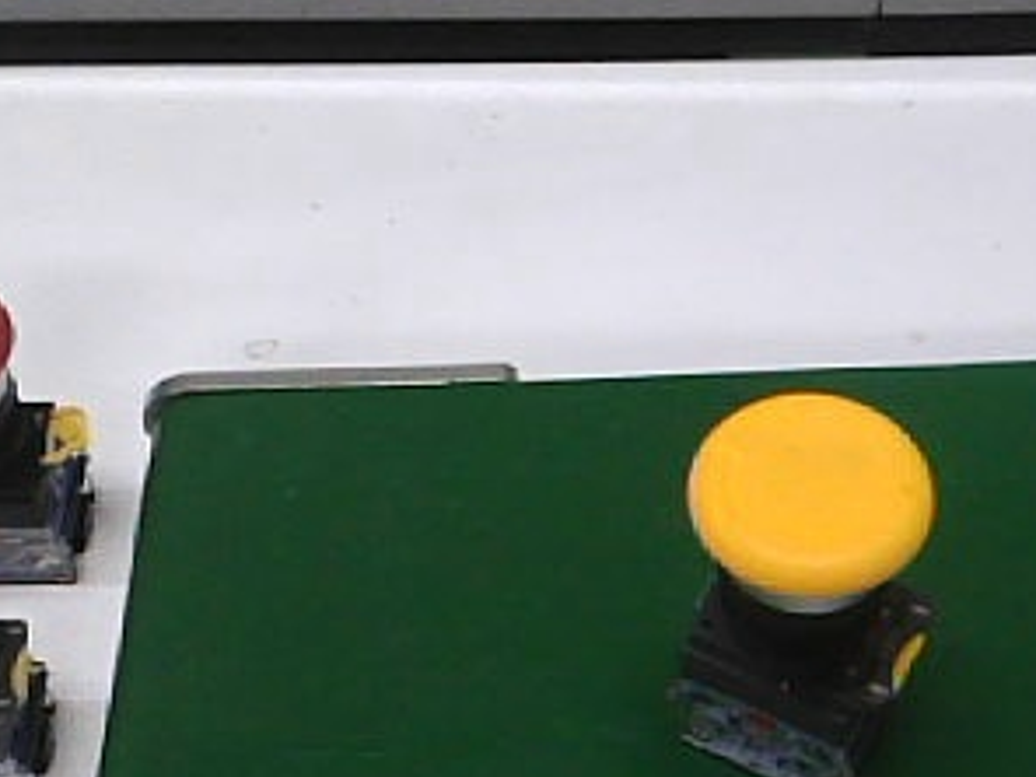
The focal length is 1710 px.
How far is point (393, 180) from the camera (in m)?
0.508
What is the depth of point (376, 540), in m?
0.350
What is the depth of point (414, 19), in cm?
53.5
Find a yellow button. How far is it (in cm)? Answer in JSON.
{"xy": [806, 488], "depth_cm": 26.4}
